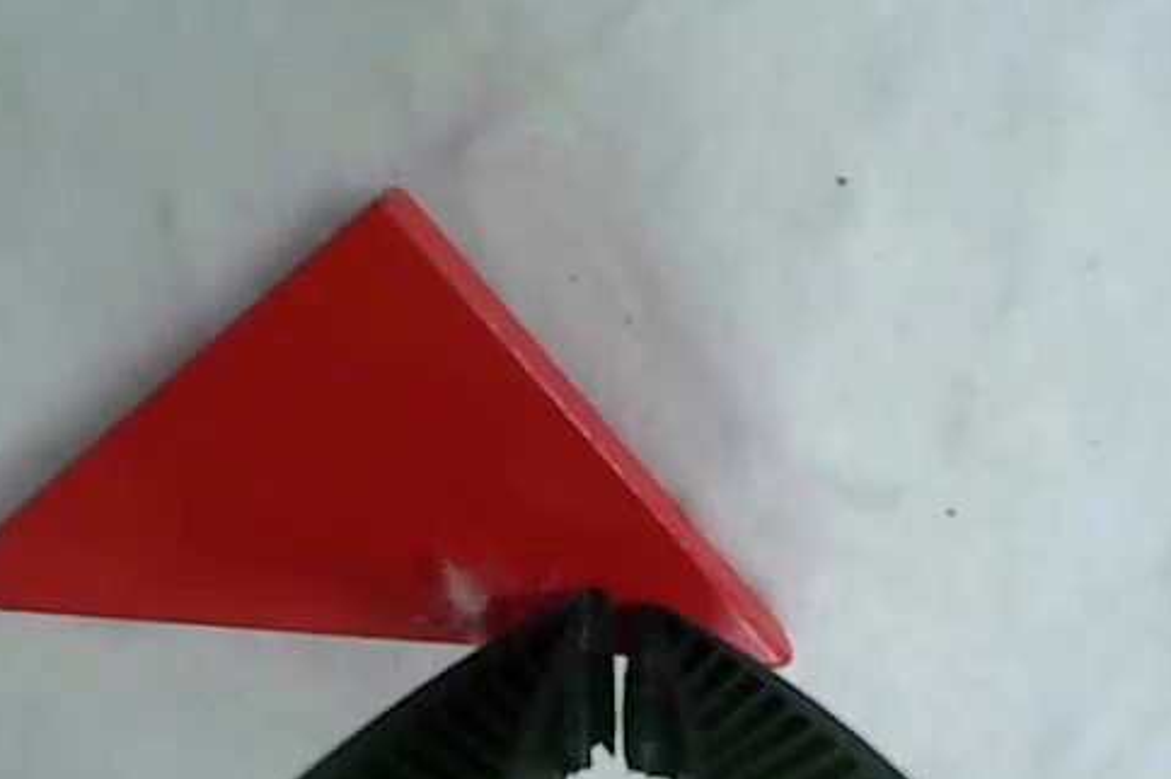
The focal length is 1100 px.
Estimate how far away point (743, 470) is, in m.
0.12
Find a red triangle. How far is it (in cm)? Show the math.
Position in the image: (376, 463)
Edge pixels: (358, 634), (391, 192)
Size in the image = √((391 − 358)² + (634 − 192)²) = 443 px
True size ≈ 4.8 cm
Distance from the camera = focal length × true size ÷ size in the image = 1100 × 4.8 ÷ 443 = 11.9 cm
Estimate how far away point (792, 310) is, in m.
0.12
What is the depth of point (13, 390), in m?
0.12
